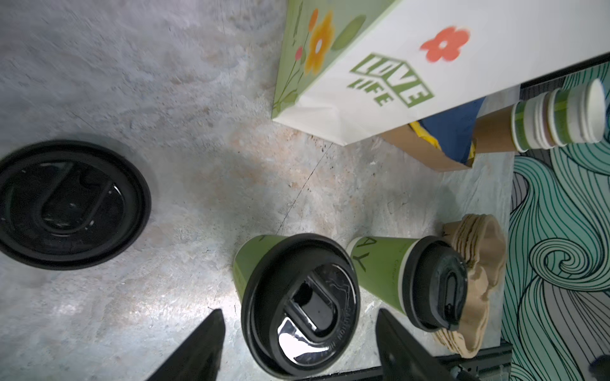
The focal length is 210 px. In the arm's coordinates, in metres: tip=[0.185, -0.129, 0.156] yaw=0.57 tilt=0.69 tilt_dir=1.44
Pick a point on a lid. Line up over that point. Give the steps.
Lid: pixel (297, 313)
Going straight down, the gripper lands at: (272, 294)
Offset right in the image ≈ 0.014 m
Offset up in the image ≈ -0.011 m
Image right, in the arm's axes = (cos(yaw), sin(yaw)) = (cos(0.57), sin(0.57)) = (0.842, 0.540)
Image up, in the arm's axes = (-sin(yaw), cos(yaw)) = (-0.540, 0.842)
Move = offset right × image right + offset up × image up = 0.014 × (0.842, 0.540) + (-0.011) × (-0.540, 0.842) = (0.018, -0.002) m
Goal = tip + move = (0.185, -0.129) + (0.018, -0.002) = (0.203, -0.131) m
Length of the move = √(0.018² + (-0.002)²) = 0.018 m
Lined up to begin with (within 0.02 m)? 0.018 < 0.02, so yes
